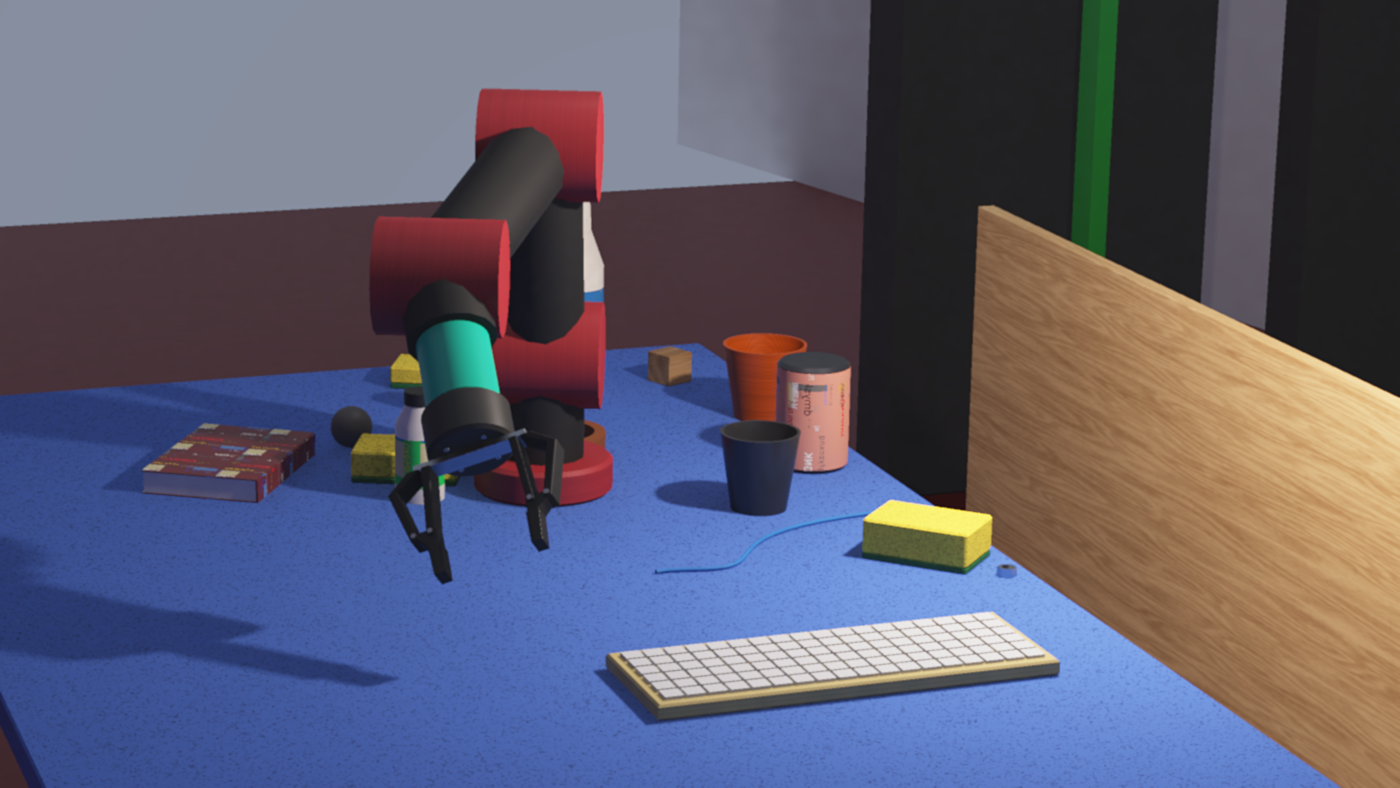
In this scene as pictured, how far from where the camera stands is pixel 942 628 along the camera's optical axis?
285.2 cm

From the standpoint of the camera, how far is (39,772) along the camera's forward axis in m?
2.54

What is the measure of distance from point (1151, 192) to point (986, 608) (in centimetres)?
287.0

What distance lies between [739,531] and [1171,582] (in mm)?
615

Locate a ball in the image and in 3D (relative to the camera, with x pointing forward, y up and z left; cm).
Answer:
[350,425], at (337.7, -3.2, 35.5)

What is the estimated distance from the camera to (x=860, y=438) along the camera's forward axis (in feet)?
18.98

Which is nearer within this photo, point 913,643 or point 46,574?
point 913,643

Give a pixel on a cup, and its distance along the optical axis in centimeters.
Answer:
(759, 465), 318.0 centimeters

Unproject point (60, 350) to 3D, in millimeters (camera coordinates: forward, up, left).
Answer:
(6555, 86, 1261)

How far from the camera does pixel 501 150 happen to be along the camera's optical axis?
3.04 meters

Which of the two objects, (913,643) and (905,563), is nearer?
(913,643)

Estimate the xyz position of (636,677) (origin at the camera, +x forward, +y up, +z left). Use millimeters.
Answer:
(2725, -232, 52)

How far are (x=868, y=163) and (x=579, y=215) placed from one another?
255.4cm

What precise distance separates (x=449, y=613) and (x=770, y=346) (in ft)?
2.48

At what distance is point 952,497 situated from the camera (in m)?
5.72

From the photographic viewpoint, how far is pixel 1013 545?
391.5 centimetres

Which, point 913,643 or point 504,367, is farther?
point 504,367

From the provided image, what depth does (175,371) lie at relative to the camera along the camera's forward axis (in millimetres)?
6419

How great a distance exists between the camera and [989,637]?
2.83 m
